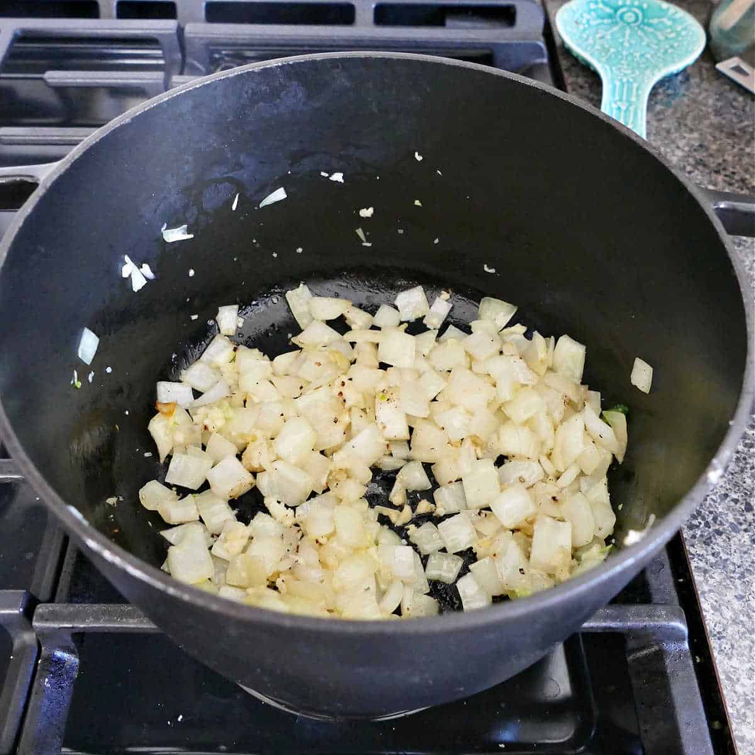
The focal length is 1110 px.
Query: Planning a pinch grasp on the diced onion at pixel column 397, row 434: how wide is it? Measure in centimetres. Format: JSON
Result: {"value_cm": 19.0}
